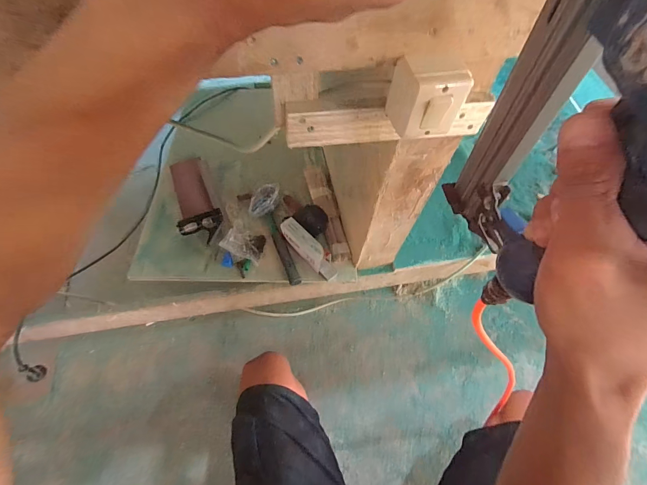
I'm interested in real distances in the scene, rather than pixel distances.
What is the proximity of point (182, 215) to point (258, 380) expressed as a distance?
41.6 centimetres

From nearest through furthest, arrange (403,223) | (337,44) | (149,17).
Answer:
(149,17) → (337,44) → (403,223)

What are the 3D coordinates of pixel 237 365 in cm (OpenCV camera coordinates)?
(-21.0, 30.2, 80.7)

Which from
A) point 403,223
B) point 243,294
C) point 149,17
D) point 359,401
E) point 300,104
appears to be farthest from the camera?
point 359,401

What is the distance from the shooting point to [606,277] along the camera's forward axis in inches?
5.39

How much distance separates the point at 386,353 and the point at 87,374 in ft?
2.39

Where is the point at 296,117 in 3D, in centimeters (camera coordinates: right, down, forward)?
(-2.6, -12.1, 32.3)

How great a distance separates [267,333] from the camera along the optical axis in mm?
849

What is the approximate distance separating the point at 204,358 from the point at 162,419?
156mm

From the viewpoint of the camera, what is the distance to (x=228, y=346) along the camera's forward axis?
823 millimetres

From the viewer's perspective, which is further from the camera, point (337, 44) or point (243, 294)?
point (243, 294)

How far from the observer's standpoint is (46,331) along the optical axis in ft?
2.06

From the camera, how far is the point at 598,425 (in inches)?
6.55

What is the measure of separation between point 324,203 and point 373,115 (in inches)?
18.04

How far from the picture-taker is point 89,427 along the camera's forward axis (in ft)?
2.42

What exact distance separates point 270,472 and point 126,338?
1.718ft

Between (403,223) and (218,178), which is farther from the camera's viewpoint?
(218,178)

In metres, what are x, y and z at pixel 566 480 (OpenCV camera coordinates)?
(0.142, 0.139, 0.192)

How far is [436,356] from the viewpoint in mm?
835

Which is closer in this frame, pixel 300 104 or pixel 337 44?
pixel 337 44

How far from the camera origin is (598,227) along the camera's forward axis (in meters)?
0.14

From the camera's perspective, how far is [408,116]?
0.962ft

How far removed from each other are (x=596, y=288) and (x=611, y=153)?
5.8 cm
